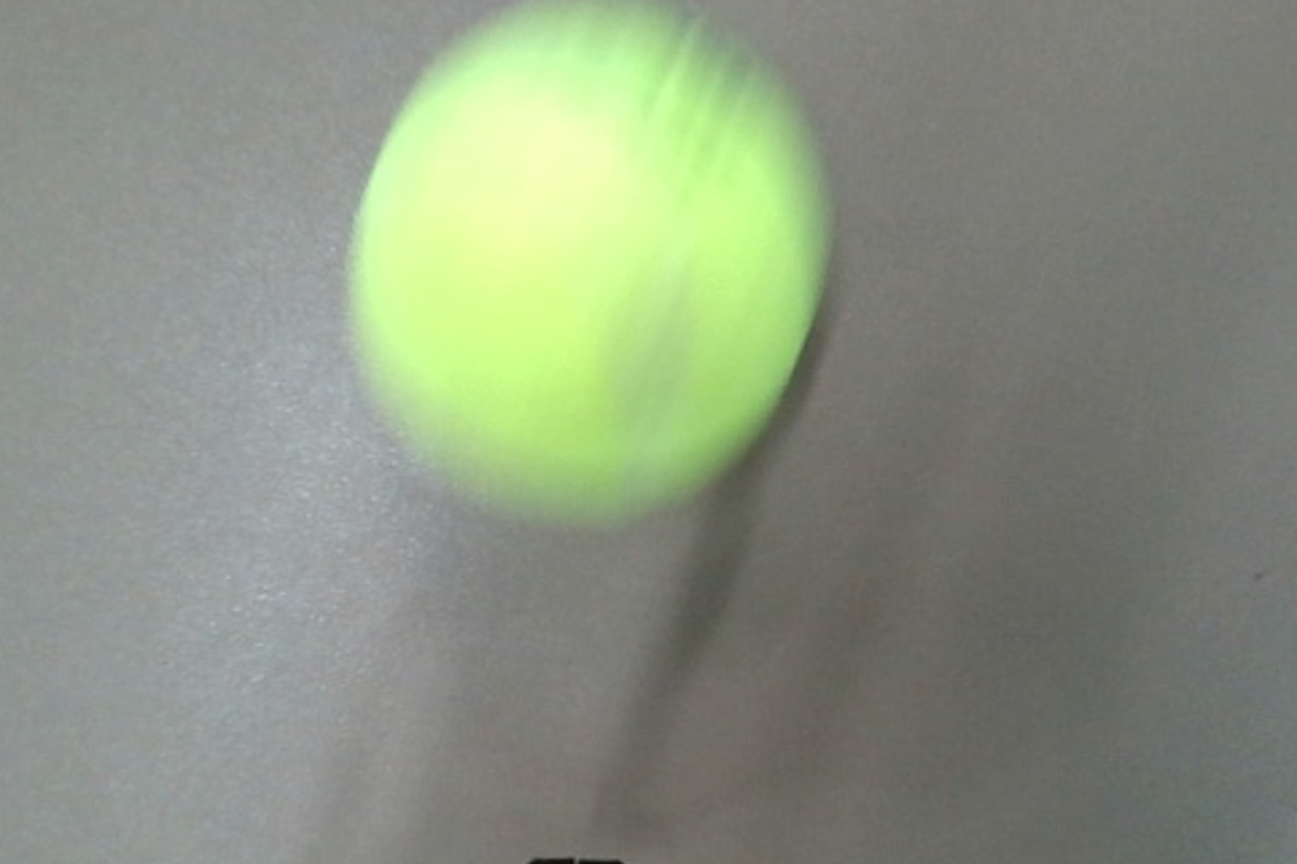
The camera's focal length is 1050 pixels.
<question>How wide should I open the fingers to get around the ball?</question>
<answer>Approx. 0.077 m</answer>
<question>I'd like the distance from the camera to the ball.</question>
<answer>Approx. 0.156 m</answer>
